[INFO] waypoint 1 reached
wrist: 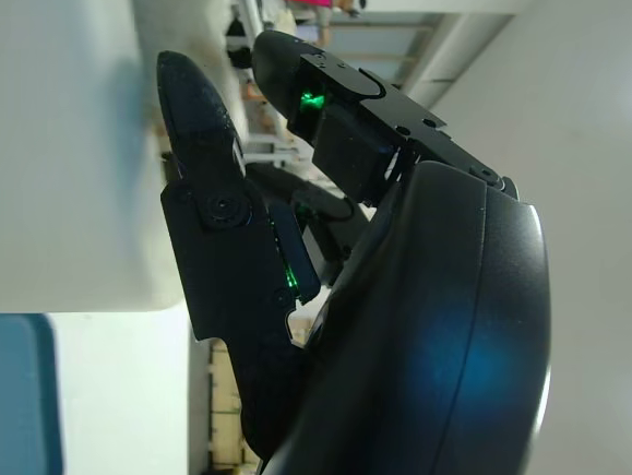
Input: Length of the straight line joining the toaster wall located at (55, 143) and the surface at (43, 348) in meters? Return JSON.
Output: {"estimate_m": 0.249}
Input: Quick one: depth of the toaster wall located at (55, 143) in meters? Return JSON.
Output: {"estimate_m": 0.089}
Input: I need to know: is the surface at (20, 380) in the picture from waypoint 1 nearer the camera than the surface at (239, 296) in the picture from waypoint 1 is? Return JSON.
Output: {"estimate": false}
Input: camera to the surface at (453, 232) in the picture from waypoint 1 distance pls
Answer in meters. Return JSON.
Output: {"estimate_m": 0.063}
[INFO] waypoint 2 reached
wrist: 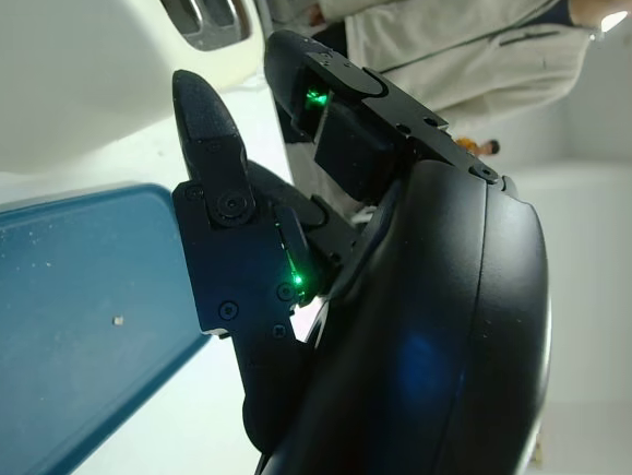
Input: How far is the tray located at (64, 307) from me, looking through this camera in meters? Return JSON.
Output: {"estimate_m": 0.229}
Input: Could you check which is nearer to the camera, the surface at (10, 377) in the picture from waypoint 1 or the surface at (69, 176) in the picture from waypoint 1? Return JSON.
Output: {"estimate": "surface at (69, 176) in the picture from waypoint 1"}
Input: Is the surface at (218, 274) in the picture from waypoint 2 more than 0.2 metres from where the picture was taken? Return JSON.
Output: {"estimate": false}
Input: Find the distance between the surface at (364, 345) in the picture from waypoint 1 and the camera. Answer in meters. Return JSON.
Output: {"estimate_m": 0.056}
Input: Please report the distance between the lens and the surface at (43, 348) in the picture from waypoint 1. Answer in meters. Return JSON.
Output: {"estimate_m": 0.257}
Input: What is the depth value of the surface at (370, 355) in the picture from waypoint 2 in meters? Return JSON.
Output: {"estimate_m": 0.054}
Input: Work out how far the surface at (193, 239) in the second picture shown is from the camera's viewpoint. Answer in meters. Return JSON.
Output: {"estimate_m": 0.075}
